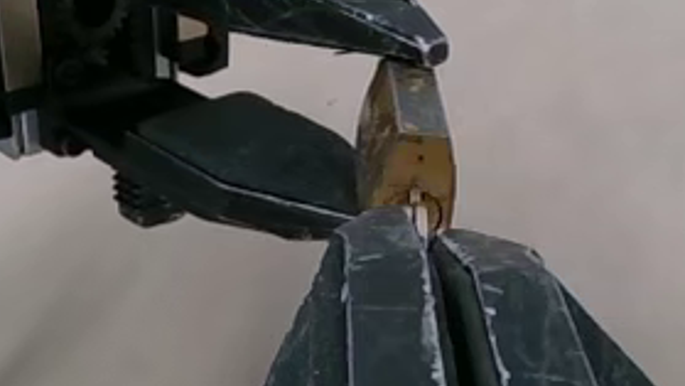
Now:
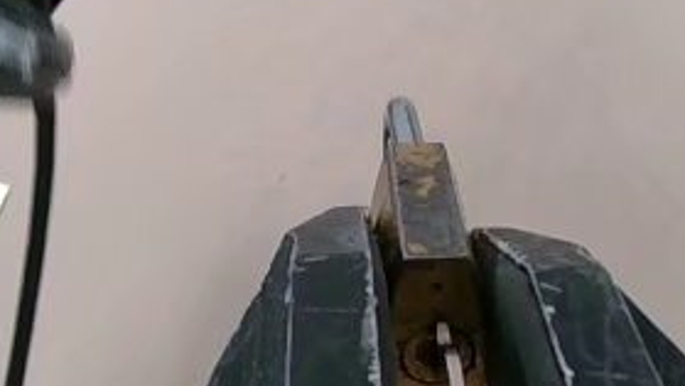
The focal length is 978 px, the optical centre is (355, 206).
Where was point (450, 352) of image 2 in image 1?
on the gripper
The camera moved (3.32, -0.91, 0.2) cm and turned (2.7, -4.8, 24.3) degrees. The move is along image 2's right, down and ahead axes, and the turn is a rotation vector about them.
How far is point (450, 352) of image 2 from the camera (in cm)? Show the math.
Match in image 1: it moves with the camera, so can't triangulate
Depth by eye ~ 9.3 cm
